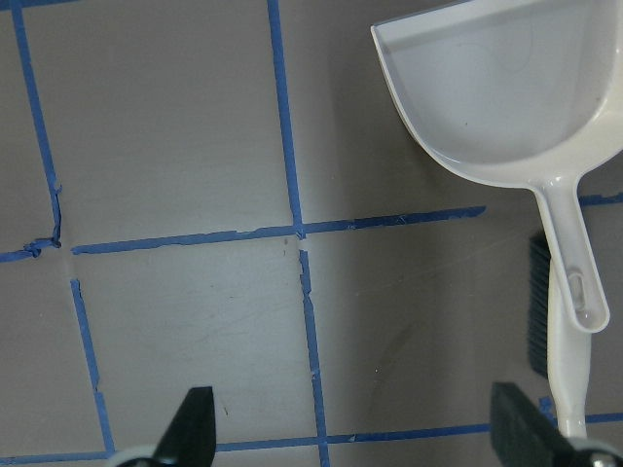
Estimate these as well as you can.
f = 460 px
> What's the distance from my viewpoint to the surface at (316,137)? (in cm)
43.7
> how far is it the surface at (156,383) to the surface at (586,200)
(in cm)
48.5
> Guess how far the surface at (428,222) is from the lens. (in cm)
45.4
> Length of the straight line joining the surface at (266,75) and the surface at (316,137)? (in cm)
7.4
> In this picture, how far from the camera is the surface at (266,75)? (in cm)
42.4
